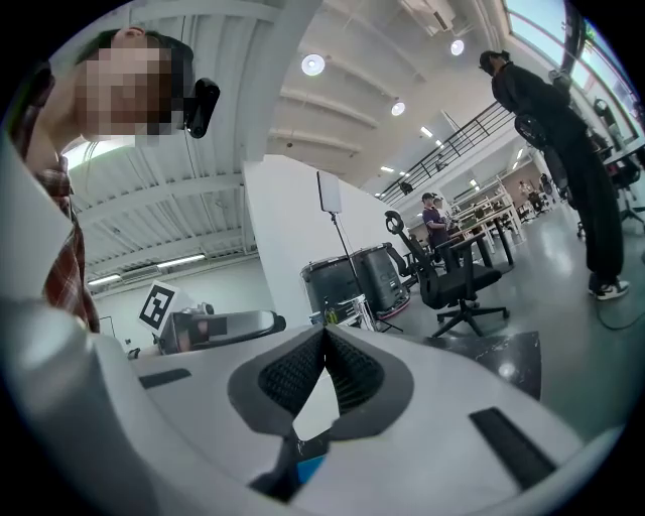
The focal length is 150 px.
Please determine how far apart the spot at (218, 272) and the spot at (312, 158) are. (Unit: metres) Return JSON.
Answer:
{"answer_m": 5.70}
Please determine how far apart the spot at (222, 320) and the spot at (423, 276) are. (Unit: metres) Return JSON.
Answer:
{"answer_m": 1.27}
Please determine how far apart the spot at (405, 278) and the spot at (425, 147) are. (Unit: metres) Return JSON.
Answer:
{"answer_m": 6.54}
